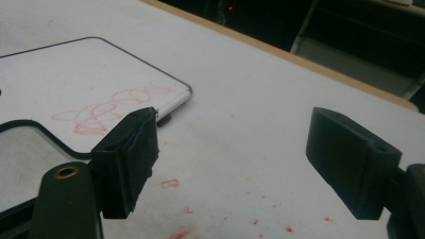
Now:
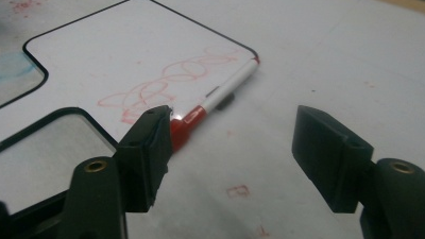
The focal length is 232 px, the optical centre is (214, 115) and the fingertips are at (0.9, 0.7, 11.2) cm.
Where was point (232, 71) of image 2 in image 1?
[171, 98]
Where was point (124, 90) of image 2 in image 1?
[77, 108]
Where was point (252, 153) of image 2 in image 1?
[183, 157]
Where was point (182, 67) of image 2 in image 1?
[130, 94]
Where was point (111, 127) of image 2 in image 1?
[64, 137]
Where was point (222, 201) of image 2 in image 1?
[157, 190]
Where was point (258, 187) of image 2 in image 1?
[187, 180]
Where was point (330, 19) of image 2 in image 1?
[249, 68]
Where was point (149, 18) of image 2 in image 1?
[102, 55]
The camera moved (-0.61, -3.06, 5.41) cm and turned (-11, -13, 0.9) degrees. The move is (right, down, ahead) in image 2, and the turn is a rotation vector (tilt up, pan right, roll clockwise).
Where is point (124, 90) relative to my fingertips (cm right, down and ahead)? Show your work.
Same point in image 1: (77, 108)
Lens distortion: small
Corrected for the turn = (77, 108) rotated by (11, 13, -0.9) degrees = (138, 67)
Disparity in y = 67 - 90 = -23 px
Pixels from centre = 67 - 115 = -48 px
Depth = (focal length × move down - pixels from centre × move ahead) / disparity = (232 × (-3.06) - (-48) × 5.41) / (-23) = (-709.92 - (-259.68)) / (-23) = -450.24 / (-23) = 19.6 cm
Right of the camera = (x - centre x) × depth / focal length = (124 - 214) × 19.6 / 232 = -7.6 cm
Down from the camera = (y - centre y) × depth / focal length = (90 - 115) × 19.6 / 232 = -2.1 cm
Offset = (right, down, depth) - fingertips = (-7.6, -2.1, 19.6) - (0.9, 0.7, 11.2) = (-8.5, -2.8, 8.4) cm
Between the fingers? no
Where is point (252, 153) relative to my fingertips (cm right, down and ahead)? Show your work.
Same point in image 1: (183, 157)
Lens distortion: small
Corrected for the turn = (183, 157) rotated by (11, 13, -0.9) degrees = (236, 112)
Disparity in y = 112 - 153 = -41 px
Pixels from centre = 112 - 115 = -3 px
Depth = (focal length × move down - pixels from centre × move ahead) / disparity = (232 × (-3.06) - (-3) × 5.41) / (-41) = (-709.92 - (-16.23)) / (-41) = -693.69 / (-41) = 16.9 cm
Right of the camera = (x - centre x) × depth / focal length = (252 - 214) × 16.9 / 232 = 2.8 cm
Down from the camera = (y - centre y) × depth / focal length = (153 - 115) × 16.9 / 232 = 2.8 cm
Offset = (right, down, depth) - fingertips = (2.8, 2.8, 16.9) - (0.9, 0.7, 11.2) = (1.9, 2.1, 5.7) cm
Between the fingers? no
